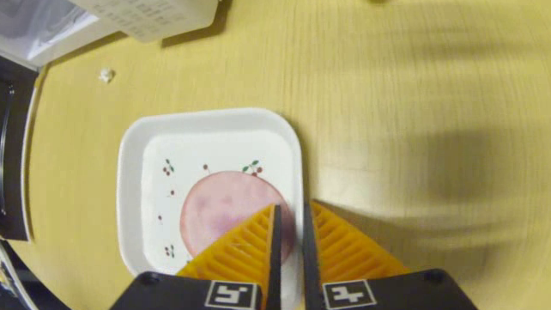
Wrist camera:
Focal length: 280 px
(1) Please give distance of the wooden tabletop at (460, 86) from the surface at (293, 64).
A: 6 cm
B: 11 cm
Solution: B
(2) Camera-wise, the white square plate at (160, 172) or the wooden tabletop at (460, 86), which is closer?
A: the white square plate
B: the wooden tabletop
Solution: B
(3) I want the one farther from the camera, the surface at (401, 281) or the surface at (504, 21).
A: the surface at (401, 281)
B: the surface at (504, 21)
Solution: B
